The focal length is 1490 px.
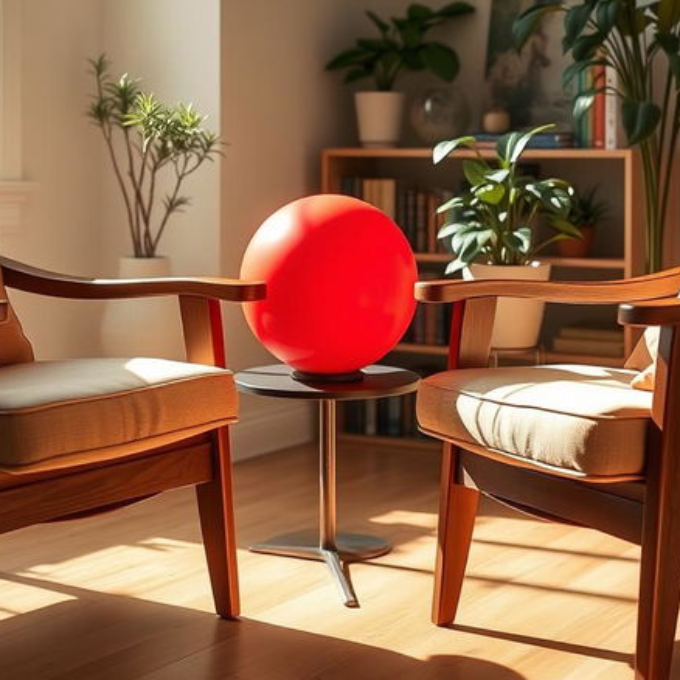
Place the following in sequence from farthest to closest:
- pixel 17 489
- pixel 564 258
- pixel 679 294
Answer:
1. pixel 564 258
2. pixel 679 294
3. pixel 17 489

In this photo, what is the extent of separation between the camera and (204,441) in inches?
107

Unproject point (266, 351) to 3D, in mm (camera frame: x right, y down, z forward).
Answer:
(-224, 35, 4522)

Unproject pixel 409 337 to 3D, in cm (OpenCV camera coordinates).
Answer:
(22, -1, 469)

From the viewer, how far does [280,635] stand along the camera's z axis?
106 inches

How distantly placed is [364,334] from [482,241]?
45.5 inches

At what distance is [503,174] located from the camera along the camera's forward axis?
13.2ft

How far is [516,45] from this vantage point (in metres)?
4.47

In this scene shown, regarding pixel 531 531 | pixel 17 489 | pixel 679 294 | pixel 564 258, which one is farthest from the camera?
pixel 564 258

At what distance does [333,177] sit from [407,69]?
42cm

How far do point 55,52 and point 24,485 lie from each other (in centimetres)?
212

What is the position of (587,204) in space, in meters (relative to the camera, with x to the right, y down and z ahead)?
(0.74, -0.40, 4.43)

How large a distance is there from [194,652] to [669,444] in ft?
2.99

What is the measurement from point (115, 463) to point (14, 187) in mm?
1727

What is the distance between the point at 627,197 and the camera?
4.18 metres

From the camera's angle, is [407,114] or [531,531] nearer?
[531,531]

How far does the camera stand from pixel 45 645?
265 centimetres

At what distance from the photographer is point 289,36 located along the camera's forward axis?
4.49 meters

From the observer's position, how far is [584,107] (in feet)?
13.2

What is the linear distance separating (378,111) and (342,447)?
3.47 feet

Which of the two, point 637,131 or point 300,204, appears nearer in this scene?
point 300,204

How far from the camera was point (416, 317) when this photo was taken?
183 inches

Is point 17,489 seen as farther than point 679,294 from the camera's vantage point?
No
